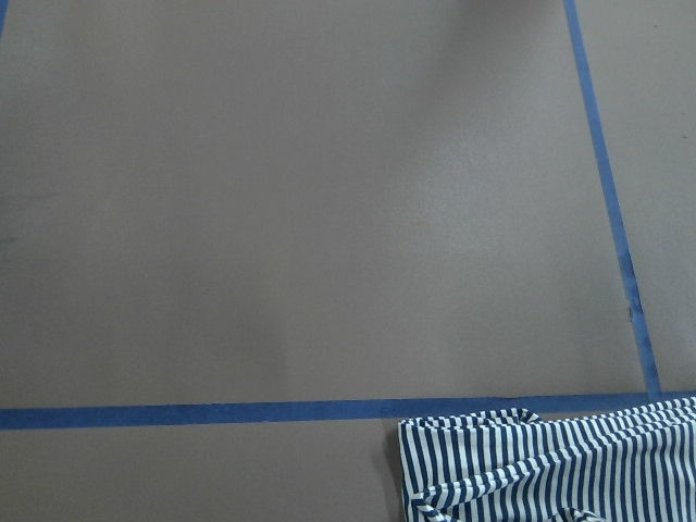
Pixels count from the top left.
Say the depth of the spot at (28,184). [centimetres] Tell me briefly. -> The camera sees the spot at (28,184) at a depth of 28.2 cm.
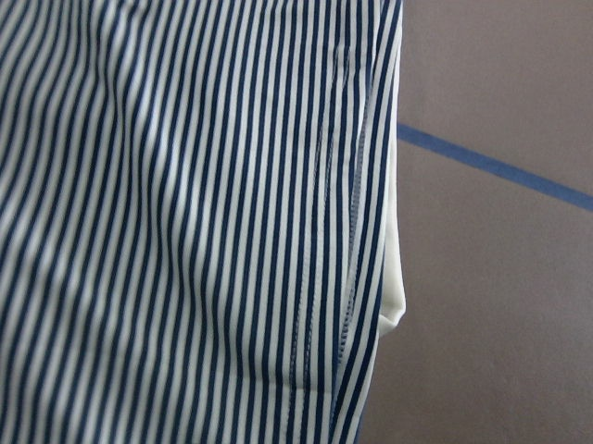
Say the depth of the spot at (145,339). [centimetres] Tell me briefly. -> The camera sees the spot at (145,339) at a depth of 18.7 cm.
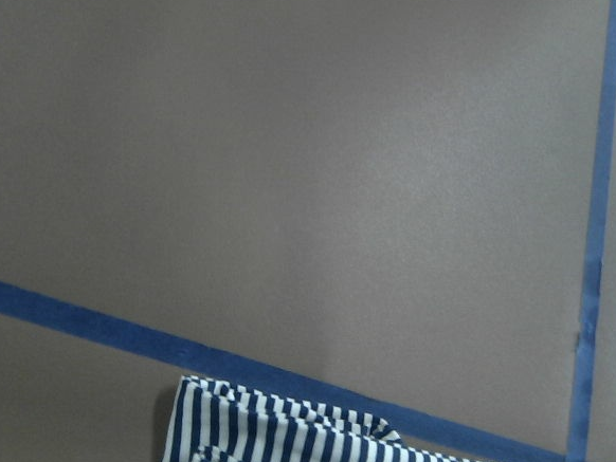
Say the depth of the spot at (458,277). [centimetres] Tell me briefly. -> The camera sees the spot at (458,277) at a depth of 20.9 cm.
